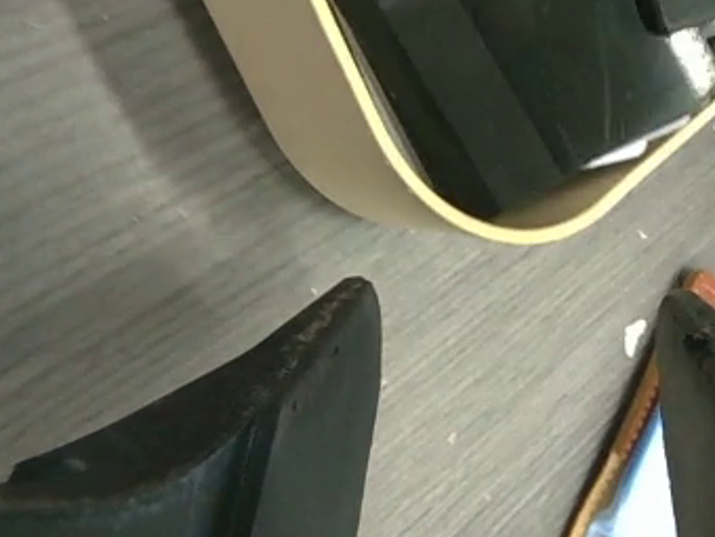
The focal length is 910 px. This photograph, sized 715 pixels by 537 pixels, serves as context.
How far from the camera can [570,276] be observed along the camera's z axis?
0.22m

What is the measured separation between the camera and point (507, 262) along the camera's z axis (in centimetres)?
21.1

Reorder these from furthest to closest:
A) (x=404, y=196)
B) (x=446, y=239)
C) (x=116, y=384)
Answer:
1. (x=446, y=239)
2. (x=116, y=384)
3. (x=404, y=196)

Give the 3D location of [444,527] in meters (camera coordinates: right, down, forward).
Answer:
(0.020, 0.057, 0.207)

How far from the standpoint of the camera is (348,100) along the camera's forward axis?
13.3 centimetres

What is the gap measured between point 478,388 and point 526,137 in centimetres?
7.2

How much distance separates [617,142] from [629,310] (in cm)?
8.8

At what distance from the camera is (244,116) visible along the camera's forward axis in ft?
0.57

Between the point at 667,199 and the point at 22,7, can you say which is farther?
the point at 667,199

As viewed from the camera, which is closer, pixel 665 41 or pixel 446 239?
pixel 665 41

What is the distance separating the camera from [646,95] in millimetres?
154

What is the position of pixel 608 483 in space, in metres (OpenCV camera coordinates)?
(0.064, 0.055, 0.228)

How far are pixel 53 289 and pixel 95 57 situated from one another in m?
0.04

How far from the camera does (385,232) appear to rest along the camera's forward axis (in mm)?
192

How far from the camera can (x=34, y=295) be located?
158 millimetres

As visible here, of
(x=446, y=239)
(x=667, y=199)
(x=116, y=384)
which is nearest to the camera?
(x=116, y=384)

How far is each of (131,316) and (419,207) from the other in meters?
0.06

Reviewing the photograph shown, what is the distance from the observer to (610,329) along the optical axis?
23.1cm

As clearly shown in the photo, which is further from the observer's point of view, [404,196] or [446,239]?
[446,239]

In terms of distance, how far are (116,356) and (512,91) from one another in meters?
0.08

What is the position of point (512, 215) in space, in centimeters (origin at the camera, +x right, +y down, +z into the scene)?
(2.8, -0.9, 16.1)

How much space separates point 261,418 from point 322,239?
9.4cm

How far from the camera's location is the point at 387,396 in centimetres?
19.6
